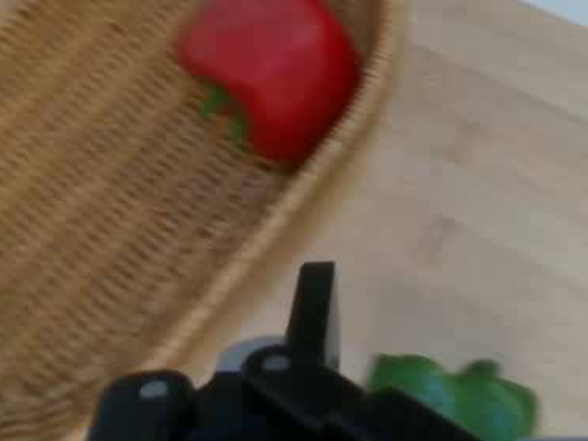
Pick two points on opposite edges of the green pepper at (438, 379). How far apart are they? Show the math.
True size ~ 5.8 cm
Edge pixels: (382, 354), (535, 423)
Apparent size = sqrt((535 - 382)**2 + (423 - 354)**2) = 168 px
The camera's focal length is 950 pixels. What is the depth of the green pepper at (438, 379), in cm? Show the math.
Depth = focal length * true size / apparent size = 950 * 5.8 / 168 = 32.8 cm
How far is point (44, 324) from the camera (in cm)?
41.1
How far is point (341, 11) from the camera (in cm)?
43.8
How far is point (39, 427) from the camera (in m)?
0.388
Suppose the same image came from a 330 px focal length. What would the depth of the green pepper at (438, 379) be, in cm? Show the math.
Depth = focal length * true size / apparent size = 330 * 5.8 / 168 = 11.4 cm
